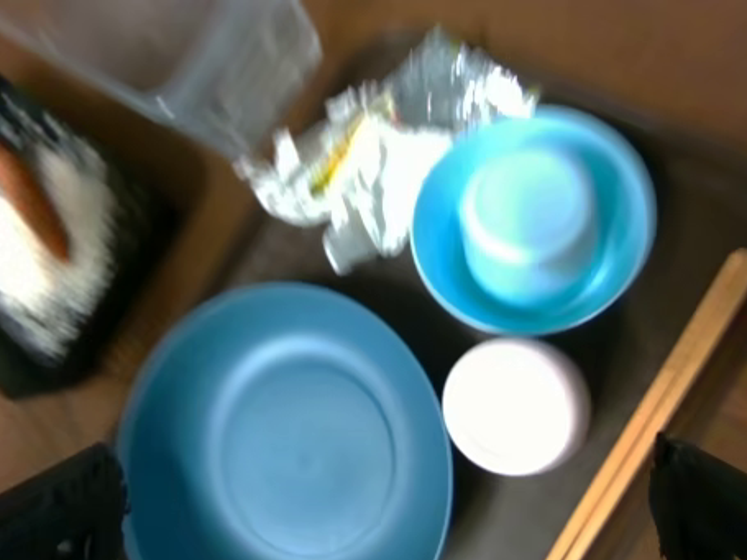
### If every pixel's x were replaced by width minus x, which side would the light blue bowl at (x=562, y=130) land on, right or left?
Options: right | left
left

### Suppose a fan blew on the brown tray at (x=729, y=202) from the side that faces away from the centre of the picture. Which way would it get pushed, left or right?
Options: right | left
left

